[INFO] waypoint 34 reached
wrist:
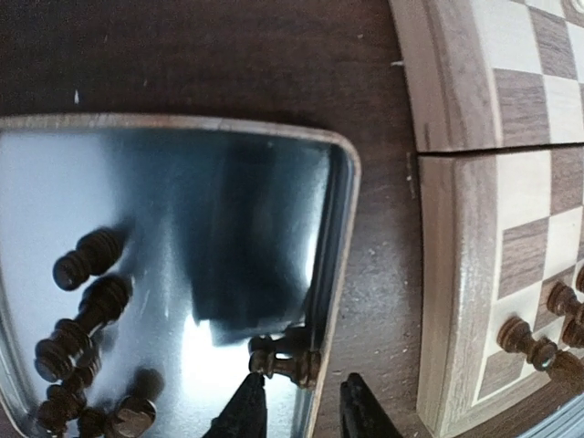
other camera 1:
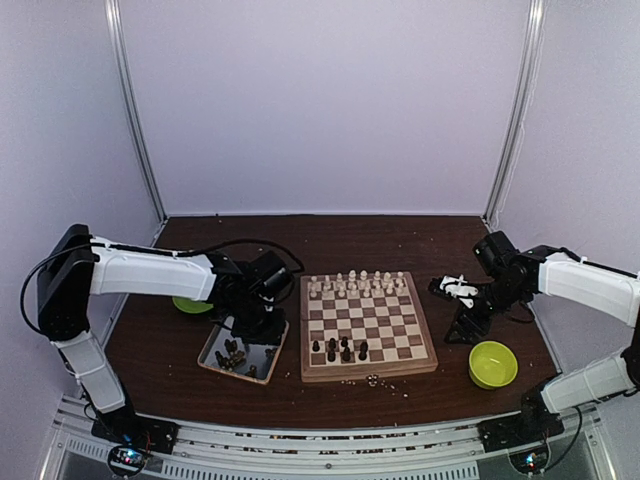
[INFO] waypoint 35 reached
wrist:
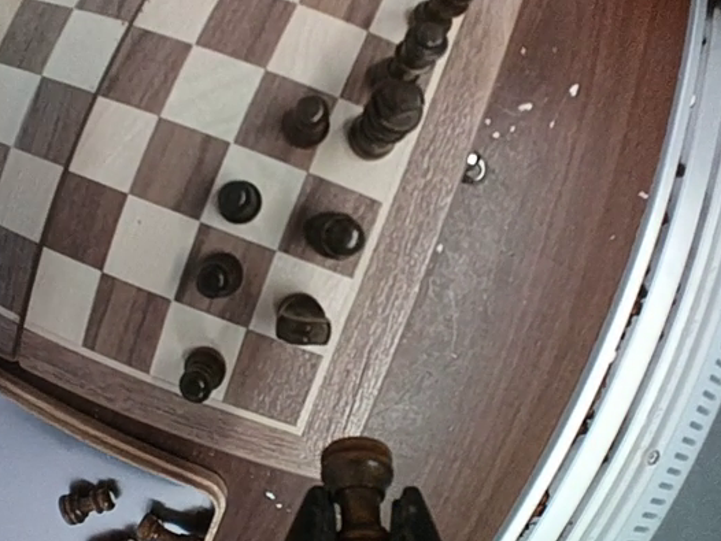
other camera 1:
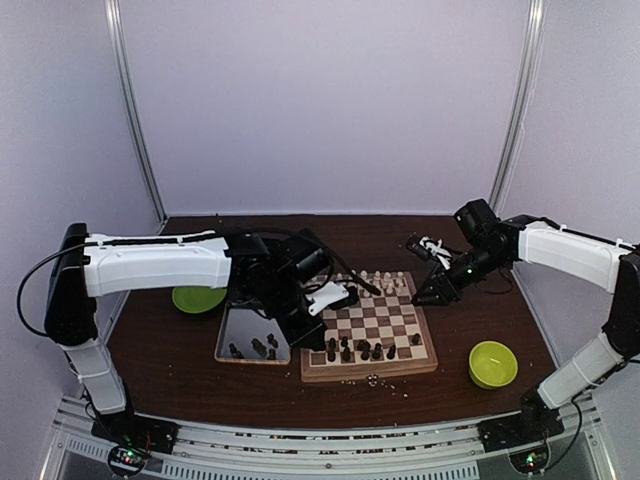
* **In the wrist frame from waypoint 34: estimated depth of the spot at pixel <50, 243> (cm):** 9.5
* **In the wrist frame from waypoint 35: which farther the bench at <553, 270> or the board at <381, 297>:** bench
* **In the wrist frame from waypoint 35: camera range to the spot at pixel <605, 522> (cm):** 22.9
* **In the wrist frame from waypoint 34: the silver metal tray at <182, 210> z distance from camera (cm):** 10.2
